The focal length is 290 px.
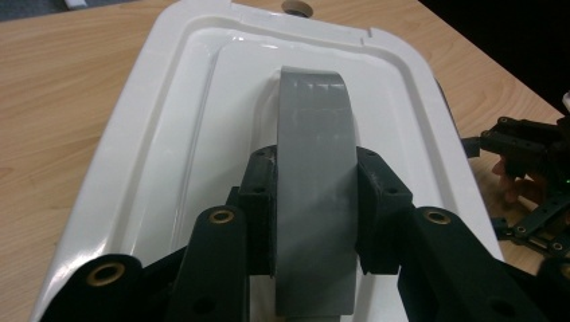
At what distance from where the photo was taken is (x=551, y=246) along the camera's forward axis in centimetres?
21.0

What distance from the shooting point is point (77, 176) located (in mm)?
250

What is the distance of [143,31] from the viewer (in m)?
0.36

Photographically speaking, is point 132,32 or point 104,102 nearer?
point 104,102

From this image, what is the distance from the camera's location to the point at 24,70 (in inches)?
11.67

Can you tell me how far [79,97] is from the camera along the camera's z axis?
292 millimetres

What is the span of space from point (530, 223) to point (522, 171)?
0.07 metres

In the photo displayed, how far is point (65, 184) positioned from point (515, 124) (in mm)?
402

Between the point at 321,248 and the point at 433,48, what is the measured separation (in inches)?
19.06

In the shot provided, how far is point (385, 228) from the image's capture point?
0.07m

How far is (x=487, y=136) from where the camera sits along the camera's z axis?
10.79 inches

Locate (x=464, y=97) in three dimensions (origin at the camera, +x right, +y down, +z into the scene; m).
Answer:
(0.254, -0.091, 0.411)

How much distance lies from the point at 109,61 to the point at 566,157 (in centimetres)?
44.5

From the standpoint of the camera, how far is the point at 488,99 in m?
0.42

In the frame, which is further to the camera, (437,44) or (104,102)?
(437,44)

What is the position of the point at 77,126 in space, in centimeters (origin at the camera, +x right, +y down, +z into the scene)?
(-19.7, -3.3, 27.5)

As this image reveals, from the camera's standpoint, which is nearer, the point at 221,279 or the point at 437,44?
the point at 221,279
